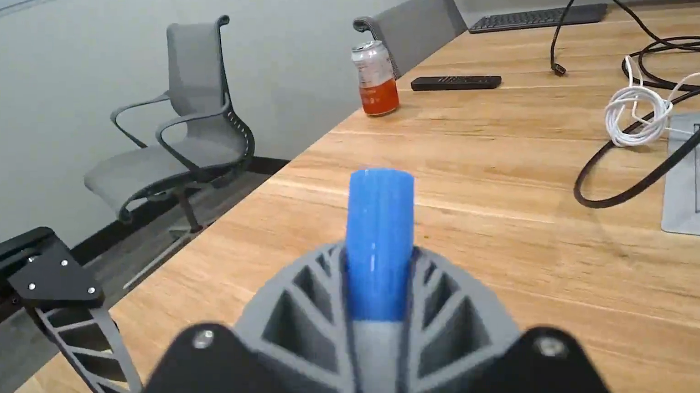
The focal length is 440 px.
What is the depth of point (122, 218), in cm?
121.6
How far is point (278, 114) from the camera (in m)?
2.06
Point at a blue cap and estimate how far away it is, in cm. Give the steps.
Position in the image: (378, 242)
Opposite edges: (345, 243), (412, 246)
Apparent span = √((412 - 345)² + (246 - 243)²) = 67 px
Real span ≈ 1.6 cm
Depth = focal length · real span / apparent span = 440 · 1.6 / 67 = 10.5 cm
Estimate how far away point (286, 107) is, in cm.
200.8
